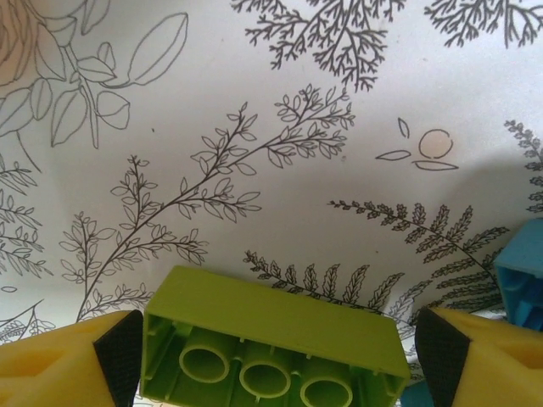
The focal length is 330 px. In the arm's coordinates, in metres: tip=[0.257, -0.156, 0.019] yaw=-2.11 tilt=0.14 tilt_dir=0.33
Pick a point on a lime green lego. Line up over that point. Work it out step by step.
Lime green lego: at (271, 326)
Going straight down, the gripper lands at: (280, 324)
Error right in the picture ≈ -0.002 m
Error up in the picture ≈ 0.008 m
Picture right, in the arm's axes = (cos(yaw), sin(yaw)) = (cos(-2.11), sin(-2.11)) = (-0.513, -0.858)
Picture up, in the arm's axes = (-sin(yaw), cos(yaw)) = (0.858, -0.513)
Move = error right × picture right + error up × picture up = -0.002 × (-0.513, -0.858) + 0.008 × (0.858, -0.513) = (0.008, -0.002) m
New position = tip + move = (0.257, -0.156) + (0.008, -0.002) = (0.265, -0.158) m
Length of the move = √(0.008² + (-0.002)²) = 0.008 m
Already lined up (within 0.02 m)? 0.008 < 0.02, so yes
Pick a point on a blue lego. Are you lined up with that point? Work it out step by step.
Blue lego: at (522, 276)
Going straight down, the gripper lands at: (280, 324)
Error right in the picture ≈ 0.055 m
Error up in the picture ≈ 0.023 m
Picture right, in the arm's axes = (cos(yaw), sin(yaw)) = (cos(-2.11), sin(-2.11)) = (-0.513, -0.858)
Picture up, in the arm's axes = (-sin(yaw), cos(yaw)) = (0.858, -0.513)
Move = error right × picture right + error up × picture up = 0.055 × (-0.513, -0.858) + 0.023 × (0.858, -0.513) = (-0.008, -0.059) m
New position = tip + move = (0.257, -0.156) + (-0.008, -0.059) = (0.249, -0.215) m
Length of the move = √((-0.008)² + (-0.059)²) = 0.060 m
Lined up (within 0.02 m)? 0.060 ≥ 0.02, so no
